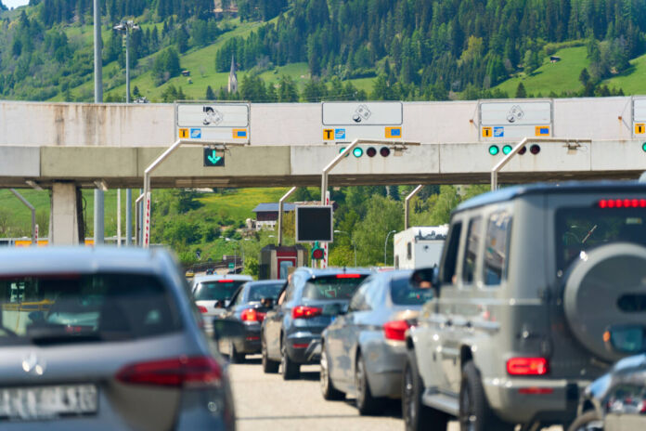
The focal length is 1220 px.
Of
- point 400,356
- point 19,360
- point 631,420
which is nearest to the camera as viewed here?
point 19,360

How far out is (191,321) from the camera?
516cm

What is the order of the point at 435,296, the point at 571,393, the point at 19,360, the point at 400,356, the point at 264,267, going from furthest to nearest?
1. the point at 264,267
2. the point at 400,356
3. the point at 435,296
4. the point at 571,393
5. the point at 19,360

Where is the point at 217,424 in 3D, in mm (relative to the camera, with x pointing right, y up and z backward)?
(-432, -858, -4984)

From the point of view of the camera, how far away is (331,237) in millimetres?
32812

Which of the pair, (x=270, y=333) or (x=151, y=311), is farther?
(x=270, y=333)

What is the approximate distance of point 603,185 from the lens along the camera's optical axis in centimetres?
761

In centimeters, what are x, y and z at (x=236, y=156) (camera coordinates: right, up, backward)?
(-283, 192, -3959)

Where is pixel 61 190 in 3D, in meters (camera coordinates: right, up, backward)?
(-8.66, 0.82, -40.31)

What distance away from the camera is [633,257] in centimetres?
729

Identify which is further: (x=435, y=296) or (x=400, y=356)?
(x=400, y=356)

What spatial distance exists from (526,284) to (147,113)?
40.1 m

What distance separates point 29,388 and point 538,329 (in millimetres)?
3510

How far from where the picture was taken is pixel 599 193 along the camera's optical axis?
762cm

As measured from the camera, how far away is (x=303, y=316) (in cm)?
1625

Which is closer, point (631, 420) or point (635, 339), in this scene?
point (631, 420)

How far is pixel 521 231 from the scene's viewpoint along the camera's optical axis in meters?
7.45

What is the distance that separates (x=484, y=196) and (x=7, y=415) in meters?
4.33

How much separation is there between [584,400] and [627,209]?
4.95 ft

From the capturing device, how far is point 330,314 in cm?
1623

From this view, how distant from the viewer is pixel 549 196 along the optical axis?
753 cm

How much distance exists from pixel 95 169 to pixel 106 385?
1366 inches

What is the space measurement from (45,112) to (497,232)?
3981cm
